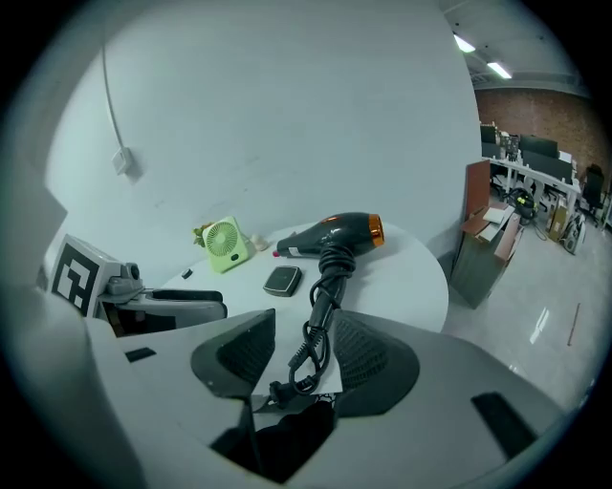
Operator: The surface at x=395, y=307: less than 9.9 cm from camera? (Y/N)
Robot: N
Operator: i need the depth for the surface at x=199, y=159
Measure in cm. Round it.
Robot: Roughly 41 cm from the viewpoint.
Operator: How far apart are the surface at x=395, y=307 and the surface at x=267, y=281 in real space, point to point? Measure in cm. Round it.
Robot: Straight line: 24 cm.
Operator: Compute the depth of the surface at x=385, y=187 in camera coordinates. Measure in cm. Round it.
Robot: About 56 cm from the camera.
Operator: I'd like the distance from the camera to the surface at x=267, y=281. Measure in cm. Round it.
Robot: 29 cm or so.
